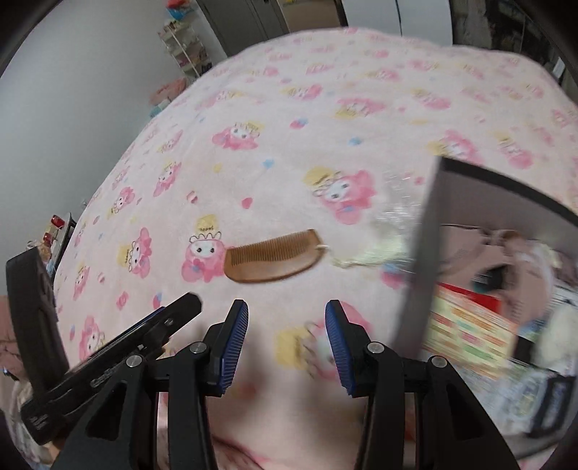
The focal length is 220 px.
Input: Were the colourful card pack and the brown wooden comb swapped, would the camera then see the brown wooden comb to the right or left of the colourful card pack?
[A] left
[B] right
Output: B
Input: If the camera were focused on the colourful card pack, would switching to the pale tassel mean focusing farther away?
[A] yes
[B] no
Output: A
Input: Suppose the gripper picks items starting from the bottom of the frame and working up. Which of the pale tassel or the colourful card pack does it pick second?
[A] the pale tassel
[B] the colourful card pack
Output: A
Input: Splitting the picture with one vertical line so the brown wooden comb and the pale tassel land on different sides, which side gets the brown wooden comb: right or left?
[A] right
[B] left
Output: B
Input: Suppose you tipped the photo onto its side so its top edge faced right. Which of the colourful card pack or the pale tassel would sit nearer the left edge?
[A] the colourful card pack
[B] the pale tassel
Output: A
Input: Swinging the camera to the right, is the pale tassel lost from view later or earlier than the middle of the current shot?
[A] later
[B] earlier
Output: A
